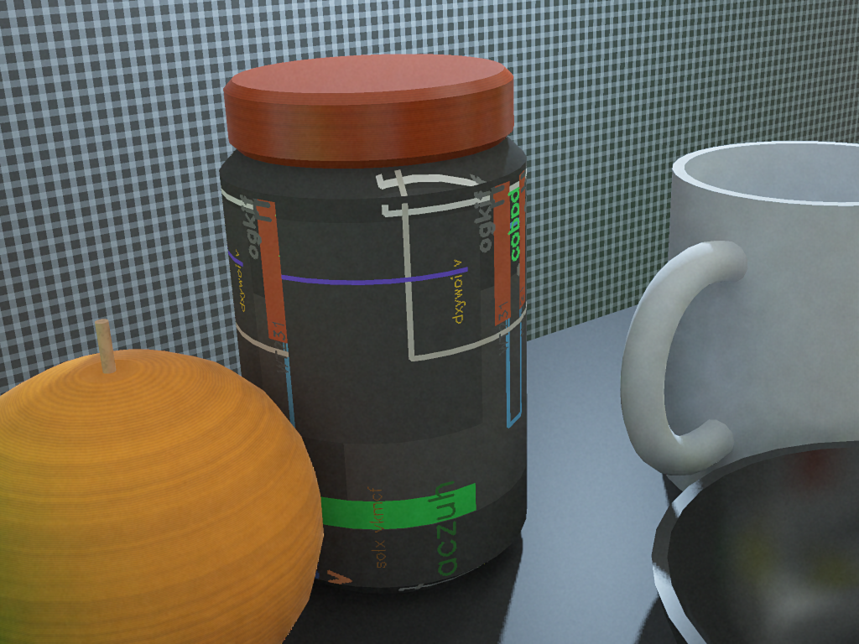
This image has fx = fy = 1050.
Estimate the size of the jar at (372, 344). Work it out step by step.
Physical size ≈ 12.6 cm
Edge pixels: (372, 54), (372, 592)
Size in the image = 592 − 54 = 538 px
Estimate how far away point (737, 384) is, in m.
0.262
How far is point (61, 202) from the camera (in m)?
0.577
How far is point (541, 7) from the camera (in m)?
0.741
